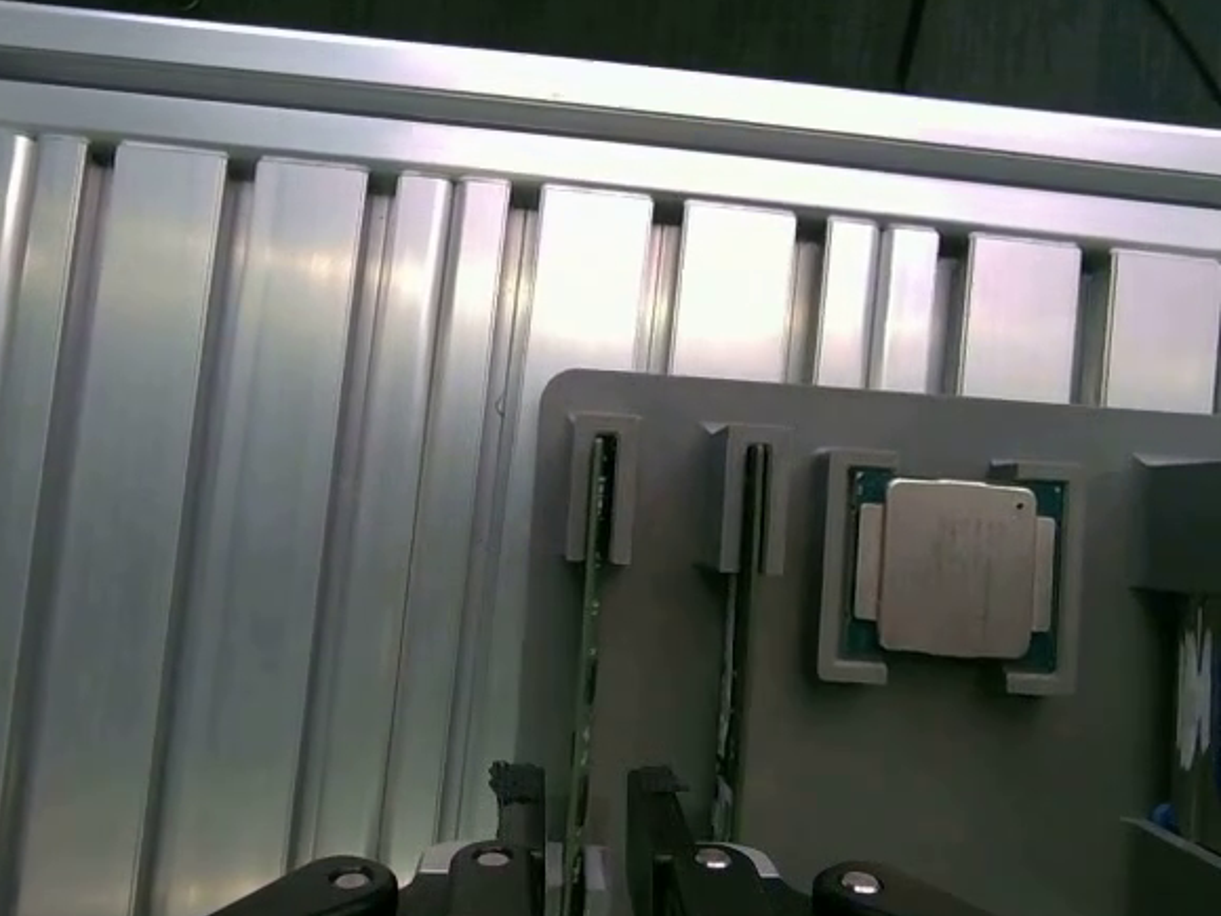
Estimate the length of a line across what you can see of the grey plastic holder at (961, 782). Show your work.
Actual span ≈ 16.9 cm
Edge pixels: (525, 642), (1172, 691)
Apparent span = √((1172 − 525)² + (691 − 642)²) = 649 px
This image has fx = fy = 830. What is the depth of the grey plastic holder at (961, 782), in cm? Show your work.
Depth = focal length × actual span / apparent span = 830 × 16.9 / 649 = 21.6 cm
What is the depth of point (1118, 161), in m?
0.23
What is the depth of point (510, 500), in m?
0.22
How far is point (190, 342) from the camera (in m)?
0.22
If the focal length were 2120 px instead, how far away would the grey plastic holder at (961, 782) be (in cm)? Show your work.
Depth = focal length × actual span / apparent span = 2120 × 16.9 / 649 = 55.2 cm
